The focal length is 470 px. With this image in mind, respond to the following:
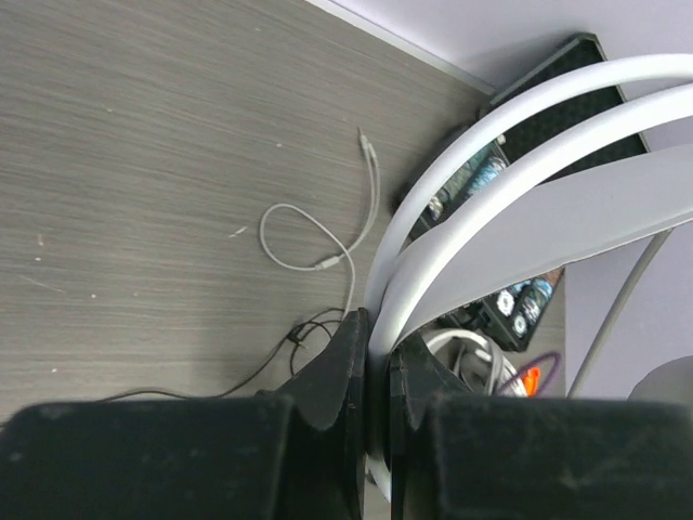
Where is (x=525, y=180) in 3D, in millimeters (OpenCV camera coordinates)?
(36, -16, 92)

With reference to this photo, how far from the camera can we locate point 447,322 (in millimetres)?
697

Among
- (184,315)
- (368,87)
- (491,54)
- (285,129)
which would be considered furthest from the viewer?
(491,54)

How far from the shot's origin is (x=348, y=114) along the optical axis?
0.65m

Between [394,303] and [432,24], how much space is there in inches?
28.01

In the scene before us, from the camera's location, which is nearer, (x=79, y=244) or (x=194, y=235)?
(x=79, y=244)

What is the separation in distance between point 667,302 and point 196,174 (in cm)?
78.1

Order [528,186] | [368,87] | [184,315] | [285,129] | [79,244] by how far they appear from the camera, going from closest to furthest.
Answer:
[528,186] → [79,244] → [184,315] → [285,129] → [368,87]

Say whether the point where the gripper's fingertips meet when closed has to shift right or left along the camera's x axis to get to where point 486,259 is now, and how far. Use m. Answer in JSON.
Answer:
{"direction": "right", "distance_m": 0.023}

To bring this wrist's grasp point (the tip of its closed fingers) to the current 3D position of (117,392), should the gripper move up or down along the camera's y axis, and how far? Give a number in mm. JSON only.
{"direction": "down", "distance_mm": 110}

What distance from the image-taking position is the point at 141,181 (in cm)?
50.0

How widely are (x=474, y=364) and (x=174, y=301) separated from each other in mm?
425

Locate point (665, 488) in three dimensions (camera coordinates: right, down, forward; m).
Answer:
(0.020, 0.015, 0.028)

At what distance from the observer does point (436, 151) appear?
2.430 ft

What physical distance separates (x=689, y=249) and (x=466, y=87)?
0.47 m

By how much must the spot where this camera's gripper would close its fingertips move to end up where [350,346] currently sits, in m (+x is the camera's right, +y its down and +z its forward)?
(-0.009, 0.001, -0.042)

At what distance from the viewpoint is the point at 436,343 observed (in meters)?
0.64

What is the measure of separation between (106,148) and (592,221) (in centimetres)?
49.5

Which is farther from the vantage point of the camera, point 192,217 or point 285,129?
point 285,129

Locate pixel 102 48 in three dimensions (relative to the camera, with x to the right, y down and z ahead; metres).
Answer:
(-0.246, -0.214, 0.492)

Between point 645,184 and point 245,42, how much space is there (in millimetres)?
570

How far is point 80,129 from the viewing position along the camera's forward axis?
1.555ft

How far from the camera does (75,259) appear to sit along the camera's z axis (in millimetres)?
461

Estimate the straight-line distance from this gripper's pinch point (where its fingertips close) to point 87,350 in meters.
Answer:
0.41

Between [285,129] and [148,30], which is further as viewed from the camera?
[285,129]

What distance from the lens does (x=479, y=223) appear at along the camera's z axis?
0.315ft

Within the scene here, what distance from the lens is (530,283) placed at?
0.76 m
